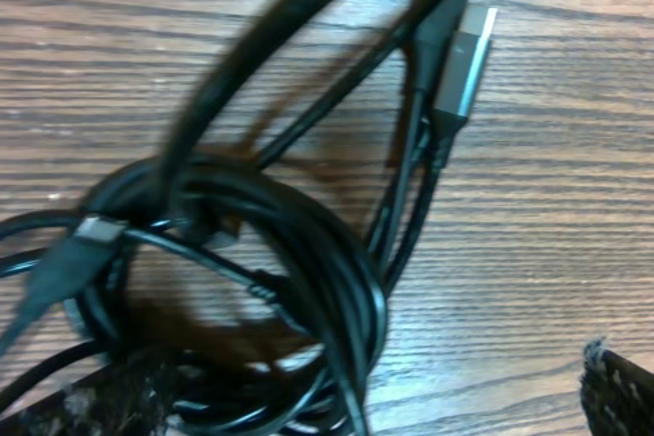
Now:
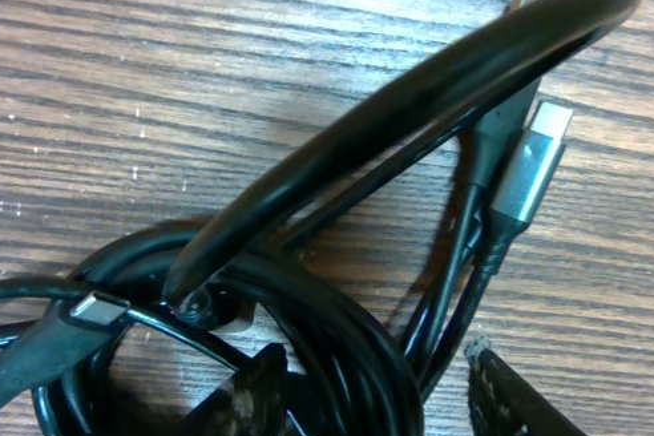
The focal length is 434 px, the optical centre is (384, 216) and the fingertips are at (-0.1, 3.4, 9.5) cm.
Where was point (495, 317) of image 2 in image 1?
[494, 183]
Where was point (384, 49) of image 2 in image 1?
out of view
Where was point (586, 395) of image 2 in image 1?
[582, 246]
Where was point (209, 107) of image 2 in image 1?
[216, 14]
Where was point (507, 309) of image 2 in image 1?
[504, 174]
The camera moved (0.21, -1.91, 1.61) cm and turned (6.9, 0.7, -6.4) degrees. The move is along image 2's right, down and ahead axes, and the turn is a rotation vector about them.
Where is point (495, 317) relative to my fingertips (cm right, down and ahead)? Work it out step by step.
Same point in image 1: (494, 183)
Lens distortion: small
Without the rotation = (494, 183) rotated by (-6.9, -0.7, 6.4) degrees = (488, 247)
Shift in y = 247 - 317 = -70 px
Pixels from centre = 247 - 216 = 31 px
Depth = (focal length * move down - pixels from centre * move ahead) / shift = (434 * (-1.91) - 31 * 1.61) / (-70) = (-828.94 - 49.91) / (-70) = -878.85 / (-70) = 12.6 cm
Right of the camera = (x - centre x) * depth / focal length = (495 - 384) * 12.6 / 434 = 3.2 cm
Down from the camera = (y - centre y) * depth / focal length = (317 - 216) * 12.6 / 434 = 2.9 cm
From the fingertips = (right, down, depth) - fingertips = (3.2, 2.9, 12.6) - (-0.1, 3.4, 9.5) = (3.3, -0.5, 3.1) cm
Between the fingers? no
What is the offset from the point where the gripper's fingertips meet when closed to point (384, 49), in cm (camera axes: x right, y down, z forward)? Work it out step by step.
Same point in image 1: out of view, so can't triangulate
Depth by eye: about 11.3 cm
Right of the camera = (x - centre x) * depth / focal length = (384 - 384) * 11.3 / 434 = 0.0 cm
Down from the camera = (y - centre y) * depth / focal length = (49 - 216) * 11.3 / 434 = -4.3 cm
From the fingertips = (right, down, depth) - fingertips = (0.0, -4.3, 11.3) - (-0.1, 3.4, 9.5) = (0.1, -7.7, 1.8) cm
Between the fingers? no
